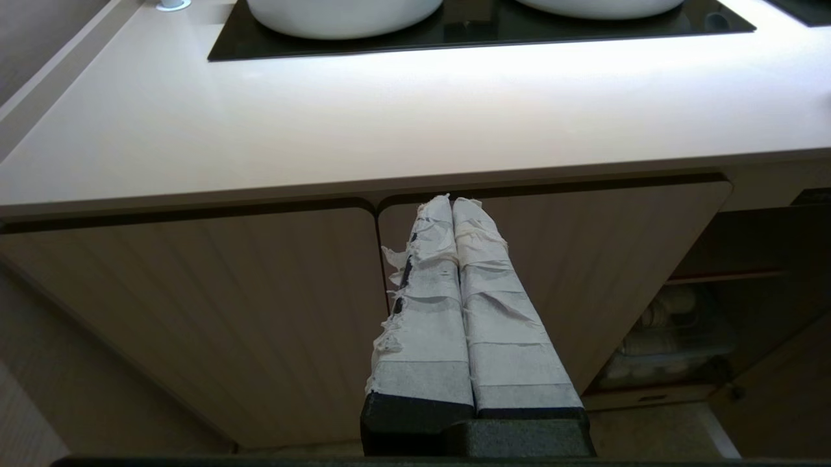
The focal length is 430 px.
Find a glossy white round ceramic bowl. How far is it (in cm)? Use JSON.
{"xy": [330, 20], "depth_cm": 61.0}
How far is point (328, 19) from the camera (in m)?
0.610
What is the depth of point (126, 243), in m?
0.480
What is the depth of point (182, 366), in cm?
73.0
